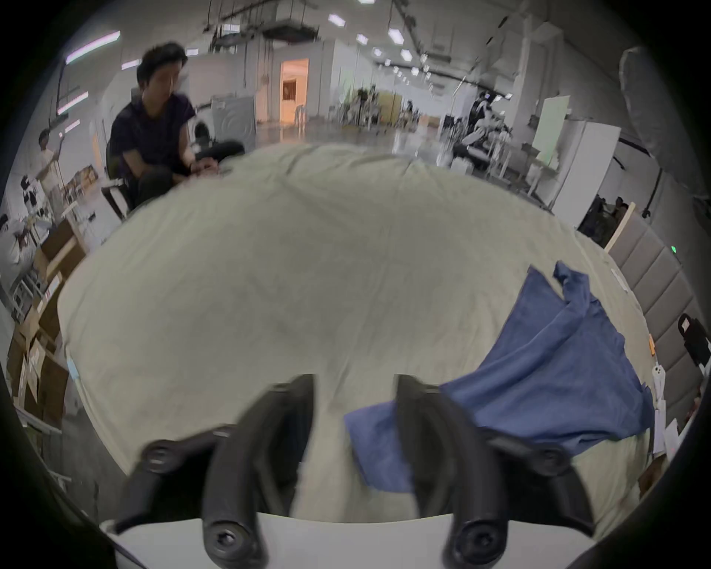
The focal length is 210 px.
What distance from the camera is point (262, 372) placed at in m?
0.175

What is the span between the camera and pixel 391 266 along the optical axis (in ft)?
0.955

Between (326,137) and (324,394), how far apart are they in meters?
4.625

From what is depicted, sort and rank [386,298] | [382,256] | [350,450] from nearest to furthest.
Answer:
[350,450] → [386,298] → [382,256]

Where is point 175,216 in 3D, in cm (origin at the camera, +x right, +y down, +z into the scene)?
(-40.9, -15.7, 34.7)

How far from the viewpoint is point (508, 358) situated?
199 mm

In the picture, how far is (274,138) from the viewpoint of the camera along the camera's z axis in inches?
136.12

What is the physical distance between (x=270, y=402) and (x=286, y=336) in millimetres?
134

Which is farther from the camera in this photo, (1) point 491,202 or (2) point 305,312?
(1) point 491,202

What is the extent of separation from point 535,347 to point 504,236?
0.306 m

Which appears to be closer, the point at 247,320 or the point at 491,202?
the point at 247,320

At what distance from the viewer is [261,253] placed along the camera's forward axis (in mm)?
283

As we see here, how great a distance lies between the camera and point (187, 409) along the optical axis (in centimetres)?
13.4

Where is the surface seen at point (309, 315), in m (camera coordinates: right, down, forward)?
(-0.051, 0.033, 0.224)

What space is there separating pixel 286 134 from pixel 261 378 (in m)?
5.207

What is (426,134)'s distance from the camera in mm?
5010

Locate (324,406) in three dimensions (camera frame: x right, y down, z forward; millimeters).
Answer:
(-27, 105, 162)

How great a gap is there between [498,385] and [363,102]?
259.55 inches

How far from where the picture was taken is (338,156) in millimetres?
674

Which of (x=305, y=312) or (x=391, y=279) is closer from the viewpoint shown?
(x=305, y=312)

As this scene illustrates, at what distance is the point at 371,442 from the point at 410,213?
0.395m

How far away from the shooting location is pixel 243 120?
5.168ft

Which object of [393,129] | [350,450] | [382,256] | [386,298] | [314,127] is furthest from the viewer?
[393,129]
